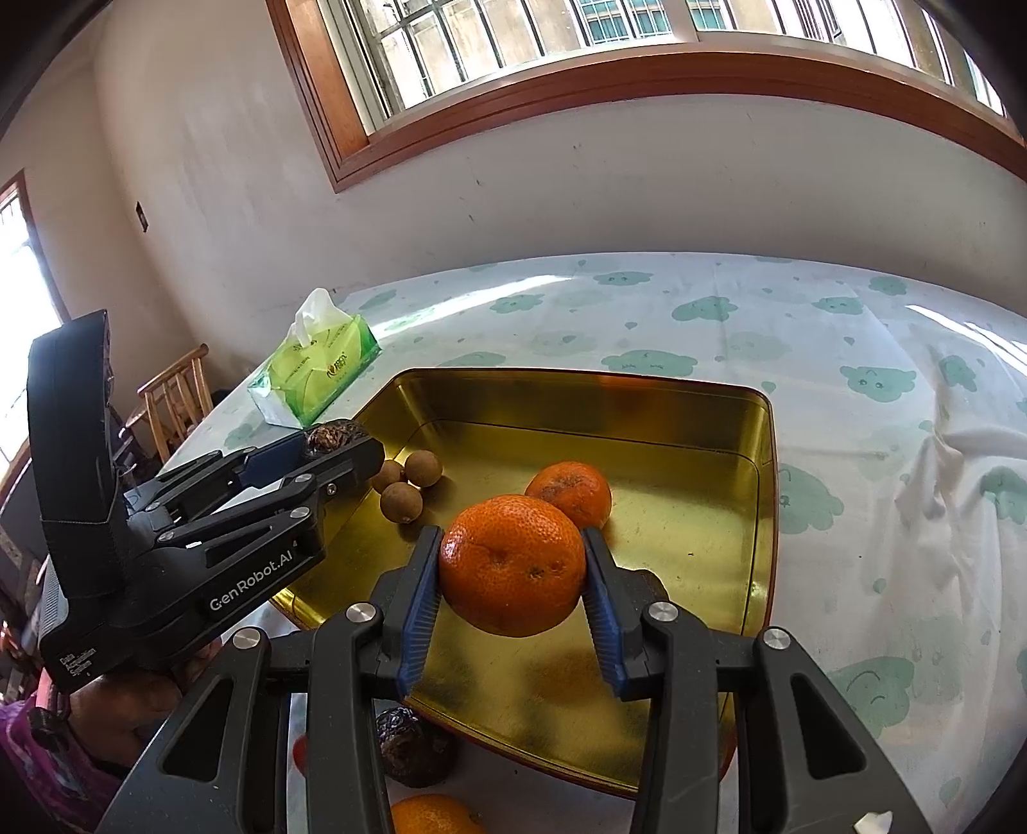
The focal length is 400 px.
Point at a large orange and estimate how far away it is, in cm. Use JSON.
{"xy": [511, 557], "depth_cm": 9.7}
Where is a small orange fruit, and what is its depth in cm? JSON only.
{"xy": [576, 487], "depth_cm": 17.7}
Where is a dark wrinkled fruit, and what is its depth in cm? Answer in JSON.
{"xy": [418, 751], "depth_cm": 11.3}
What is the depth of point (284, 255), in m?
0.955
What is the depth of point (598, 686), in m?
0.137
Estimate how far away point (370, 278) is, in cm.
87.5
